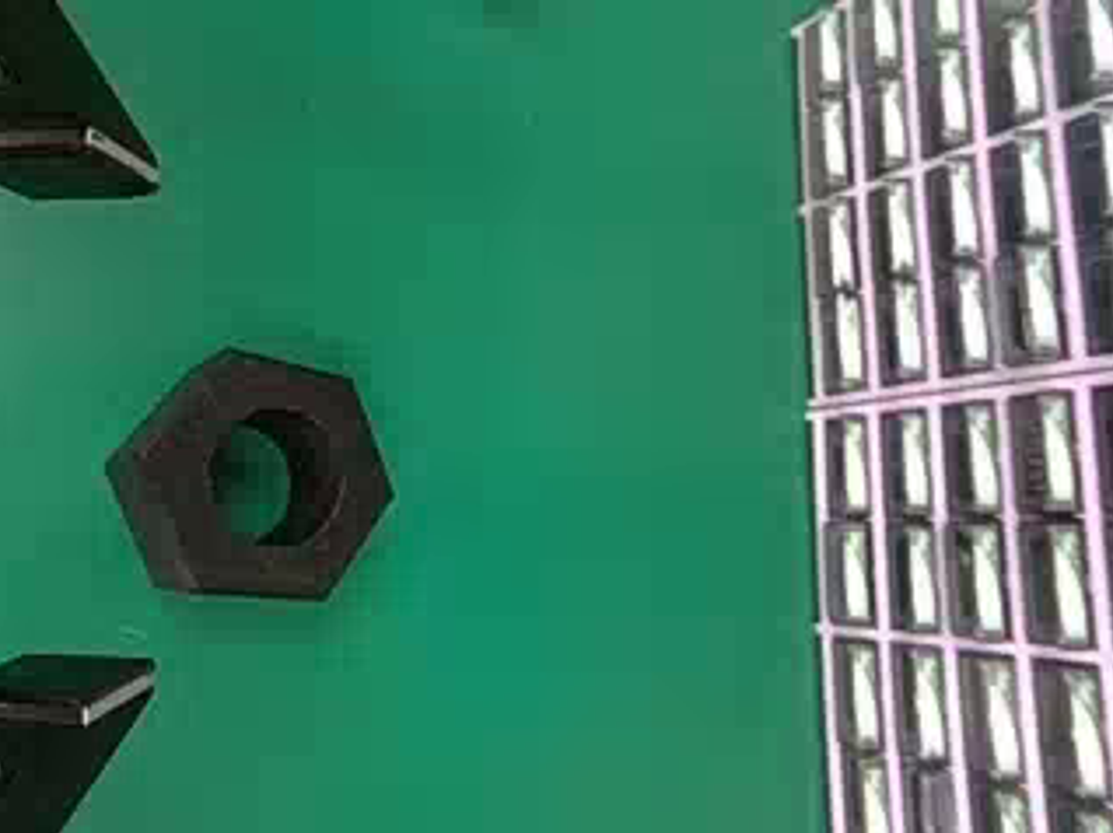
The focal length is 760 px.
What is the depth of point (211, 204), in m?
0.317
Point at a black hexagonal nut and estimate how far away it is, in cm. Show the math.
Location: (166, 502)
Edges: (109, 466), (385, 481)
Size in the image = √((385 − 109)² + (481 − 466)²) = 276 px
True size ≈ 9.9 cm
Distance from the camera = focal length × true size ÷ size in the image = 760 × 9.9 ÷ 276 = 27.3 cm
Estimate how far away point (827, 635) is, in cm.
55.3
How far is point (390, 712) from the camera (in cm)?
34.2
